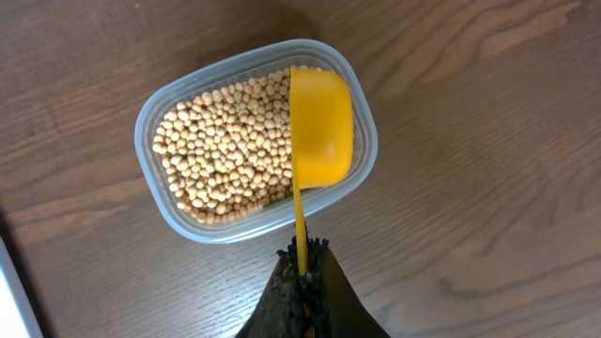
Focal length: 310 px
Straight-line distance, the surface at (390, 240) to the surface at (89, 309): 0.279 meters.
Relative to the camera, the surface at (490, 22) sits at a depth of 0.303 meters.
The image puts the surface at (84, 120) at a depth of 0.269 meters.
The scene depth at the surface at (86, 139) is 0.269 meters.
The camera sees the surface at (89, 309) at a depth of 0.267 meters.
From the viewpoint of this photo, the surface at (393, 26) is 0.295 meters away.
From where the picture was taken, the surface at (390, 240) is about 0.291 meters away.
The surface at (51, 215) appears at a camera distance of 0.266 meters.
